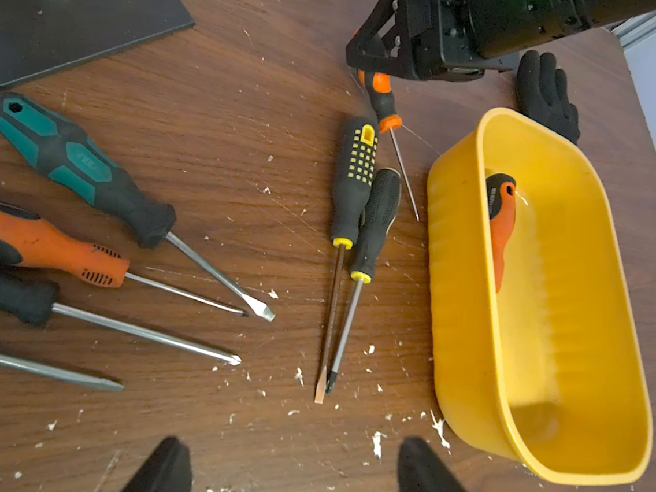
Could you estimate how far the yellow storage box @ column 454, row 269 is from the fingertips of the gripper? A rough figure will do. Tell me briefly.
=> About 0.22 metres straight-line.
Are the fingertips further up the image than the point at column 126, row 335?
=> No.
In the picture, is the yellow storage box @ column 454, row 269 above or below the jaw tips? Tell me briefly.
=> In the picture, the yellow storage box @ column 454, row 269 is above the jaw tips.
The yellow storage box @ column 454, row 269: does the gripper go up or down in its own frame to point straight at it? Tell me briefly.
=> Shift down.
